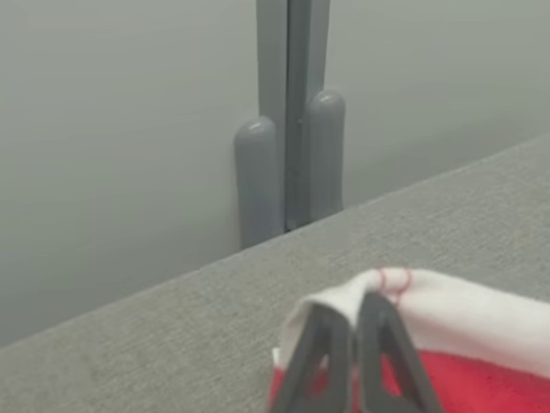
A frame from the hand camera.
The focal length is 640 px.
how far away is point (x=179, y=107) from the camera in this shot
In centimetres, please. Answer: It's about 52 cm away.
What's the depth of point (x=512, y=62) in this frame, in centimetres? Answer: 69 cm, roughly.
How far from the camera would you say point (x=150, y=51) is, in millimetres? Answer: 475 mm from the camera.
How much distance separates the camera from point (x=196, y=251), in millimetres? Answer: The camera is 610 mm from point (x=196, y=251).
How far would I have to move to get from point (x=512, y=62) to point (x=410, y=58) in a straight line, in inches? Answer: I'd say 6 in.
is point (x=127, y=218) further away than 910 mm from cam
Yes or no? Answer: no
